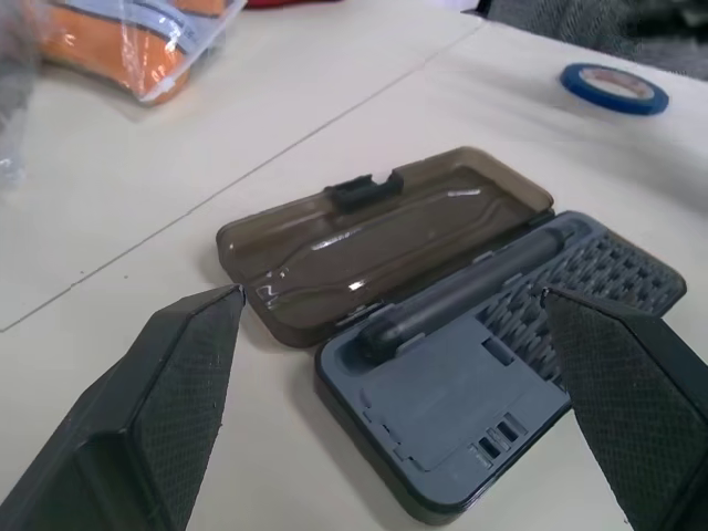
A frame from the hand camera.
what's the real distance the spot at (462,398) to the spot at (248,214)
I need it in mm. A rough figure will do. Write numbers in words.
one hundred sixty-one millimetres
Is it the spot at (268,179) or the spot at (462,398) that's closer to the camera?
the spot at (462,398)
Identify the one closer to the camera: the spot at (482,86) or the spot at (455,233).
the spot at (455,233)
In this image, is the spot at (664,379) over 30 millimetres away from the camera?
yes
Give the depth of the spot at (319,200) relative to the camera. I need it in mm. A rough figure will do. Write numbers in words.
two hundred sixty-one millimetres
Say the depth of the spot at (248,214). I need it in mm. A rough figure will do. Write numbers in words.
two hundred fifty-six millimetres
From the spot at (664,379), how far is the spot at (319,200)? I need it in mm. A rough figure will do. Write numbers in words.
two hundred seventeen millimetres
